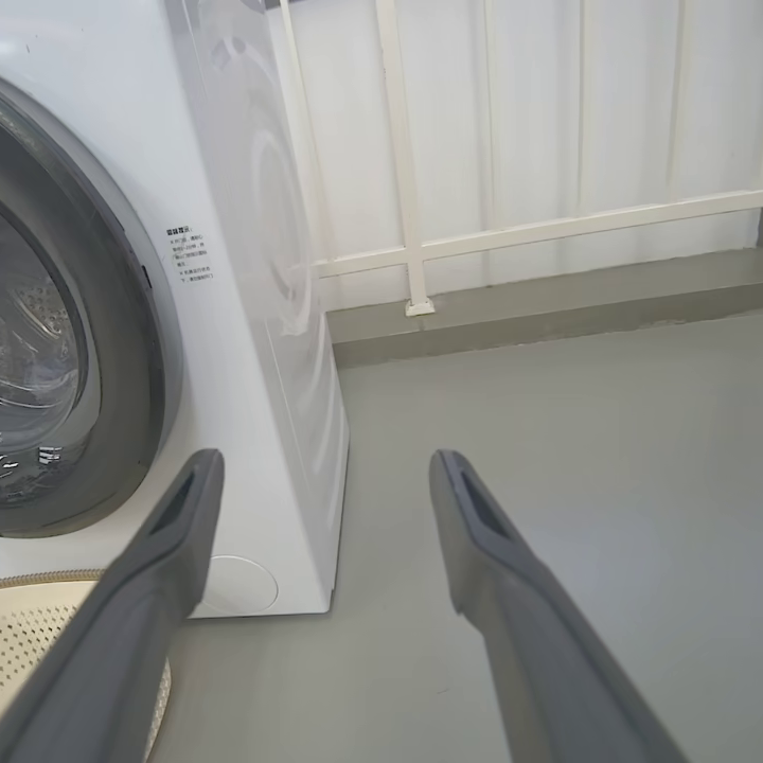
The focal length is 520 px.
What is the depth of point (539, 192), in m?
1.15
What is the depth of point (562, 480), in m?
0.77
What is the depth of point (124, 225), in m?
0.40
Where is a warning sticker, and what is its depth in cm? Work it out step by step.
Location: (185, 242)
Edge pixels: (182, 226), (196, 281)
Size in the image = sqrt((196 - 182)**2 + (281 - 226)**2) = 57 px
Actual size ~ 4.6 cm
Distance from the camera = focal length * actual size / size in the image = 520 * 4.6 / 57 = 42.0 cm
